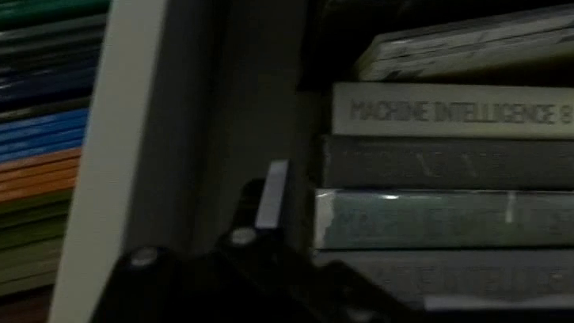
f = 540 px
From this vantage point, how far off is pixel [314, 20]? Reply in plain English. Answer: Relative to the camera, pixel [314, 20] sits at a depth of 41.3 centimetres.
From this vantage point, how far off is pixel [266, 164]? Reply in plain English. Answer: Relative to the camera, pixel [266, 164] sits at a depth of 55.0 centimetres.
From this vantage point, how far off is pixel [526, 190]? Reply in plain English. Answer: Relative to the camera, pixel [526, 190] sits at a depth of 40.2 centimetres.
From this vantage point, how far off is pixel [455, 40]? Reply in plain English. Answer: Relative to the camera, pixel [455, 40] sits at a depth of 36.3 centimetres.
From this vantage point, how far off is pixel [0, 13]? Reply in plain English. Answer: Relative to the camera, pixel [0, 13] sits at a depth of 37.7 centimetres.
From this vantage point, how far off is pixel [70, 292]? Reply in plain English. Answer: Relative to the camera, pixel [70, 292] sits at a depth of 24.5 centimetres.
